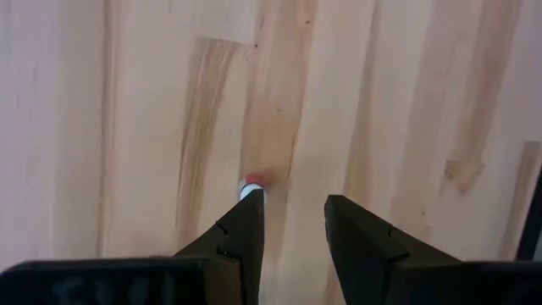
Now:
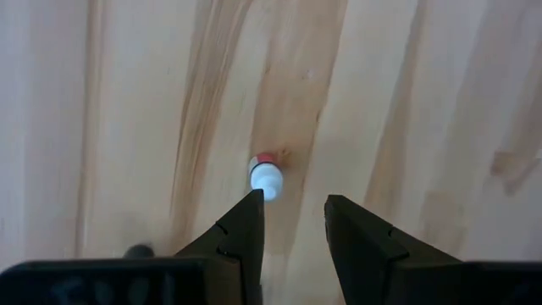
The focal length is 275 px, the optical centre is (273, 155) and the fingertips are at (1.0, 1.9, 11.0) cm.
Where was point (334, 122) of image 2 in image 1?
[308, 144]
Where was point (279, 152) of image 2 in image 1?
[263, 172]
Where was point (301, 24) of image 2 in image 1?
[274, 68]
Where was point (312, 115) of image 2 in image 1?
[288, 140]
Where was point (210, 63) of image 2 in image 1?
[202, 104]
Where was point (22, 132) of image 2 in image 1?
[51, 166]
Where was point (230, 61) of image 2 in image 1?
[219, 101]
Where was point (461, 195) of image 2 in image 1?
[422, 198]
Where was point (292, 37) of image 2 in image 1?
[268, 79]
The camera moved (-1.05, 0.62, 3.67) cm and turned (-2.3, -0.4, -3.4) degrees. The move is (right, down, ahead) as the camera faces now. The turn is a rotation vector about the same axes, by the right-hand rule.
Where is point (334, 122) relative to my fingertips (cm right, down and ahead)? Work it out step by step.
Same point in image 1: (308, 144)
Lens distortion: small
Without the rotation = (308, 144) rotated by (2.3, 0.4, 3.4) degrees = (311, 135)
Disparity in x = 311 − 334 = -23 px
Pixels from centre = 311 − 273 = 38 px
Depth = (focal length × move right − pixels from centre × move ahead) / disparity = (275 × (-1.05) − 38 × 3.67) / (-23) = (-288.75 − 139.46) / (-23) = -428.21 / (-23) = 18.6 cm
Right of the camera = (x − centre x) × depth / focal length = (334 − 273) × 18.6 / 275 = 4.1 cm
Down from the camera = (y − centre y) × depth / focal length = (122 − 155) × 18.6 / 275 = -2.2 cm
Offset = (right, down, depth) − fingertips = (4.1, -2.2, 18.6) − (1.0, 1.9, 11.0) = (3.1, -4.1, 7.6) cm
Would closing now pinch that exact spot? no
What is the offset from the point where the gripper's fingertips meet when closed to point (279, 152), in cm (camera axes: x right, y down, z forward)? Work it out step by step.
Same point in image 1: (263, 172)
Lens distortion: small
Without the rotation = (263, 172) rotated by (2.3, 0.4, 3.4) degrees = (264, 160)
Disparity in x = 264 − 279 = -15 px
Pixels from centre = 264 − 273 = -9 px
Depth = (focal length × move right − pixels from centre × move ahead) / disparity = (275 × (-1.05) − (-9) × 3.67) / (-15) = (-288.75 − (-33.03)) / (-15) = -255.72 / (-15) = 17.0 cm
Right of the camera = (x − centre x) × depth / focal length = (279 − 273) × 17.0 / 275 = 0.4 cm
Down from the camera = (y − centre y) × depth / focal length = (152 − 155) × 17.0 / 275 = -0.2 cm
Offset = (right, down, depth) − fingertips = (0.4, -0.2, 17.0) − (1.0, 1.9, 11.0) = (-0.6, -2.1, 6.0) cm
Would closing now pinch that exact spot? no
